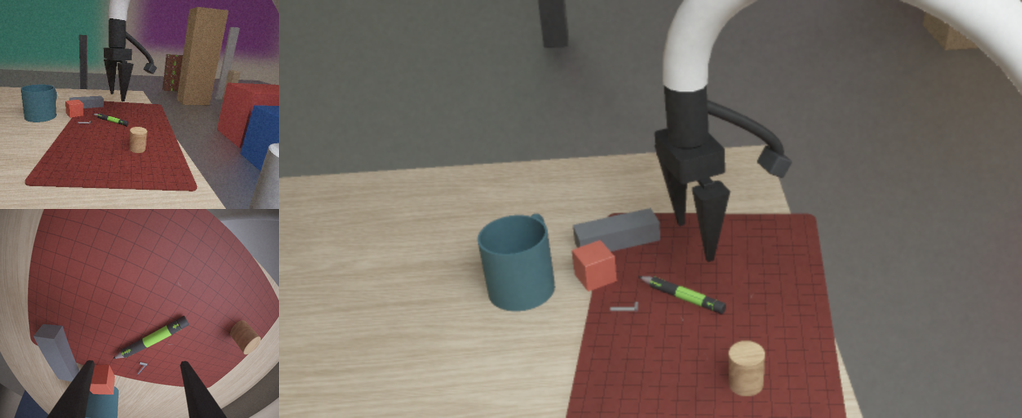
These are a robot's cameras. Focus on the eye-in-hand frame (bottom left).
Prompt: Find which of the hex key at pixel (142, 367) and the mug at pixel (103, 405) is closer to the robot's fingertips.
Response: The closer one is the hex key.

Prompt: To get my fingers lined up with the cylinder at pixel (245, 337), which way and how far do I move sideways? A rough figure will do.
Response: Probably 16 cm right.

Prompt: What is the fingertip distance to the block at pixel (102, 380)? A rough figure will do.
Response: Close to 11 cm.

